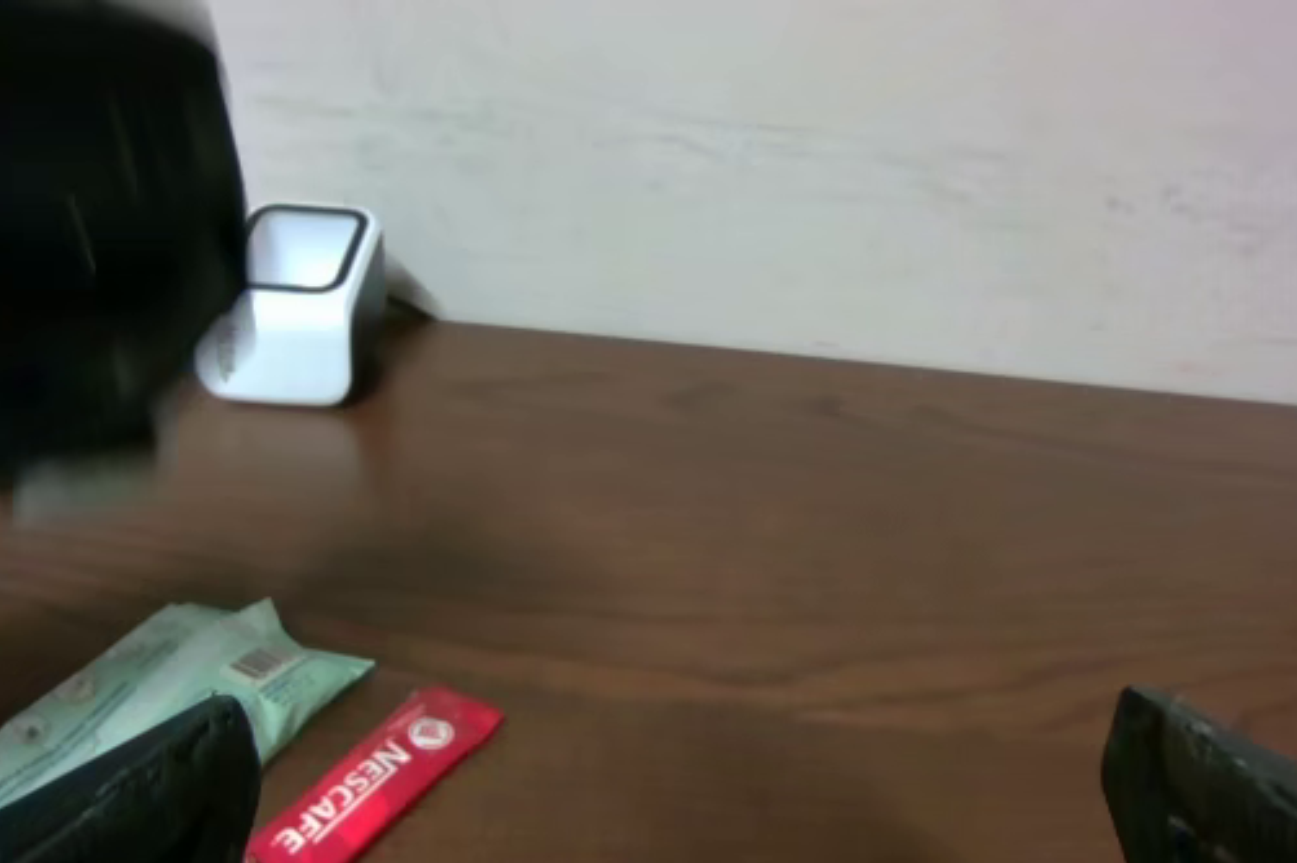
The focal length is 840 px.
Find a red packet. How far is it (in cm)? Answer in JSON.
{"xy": [303, 848], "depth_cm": 24.6}
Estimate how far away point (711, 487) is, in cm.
45.3
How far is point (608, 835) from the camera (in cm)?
27.1
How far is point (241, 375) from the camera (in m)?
0.470
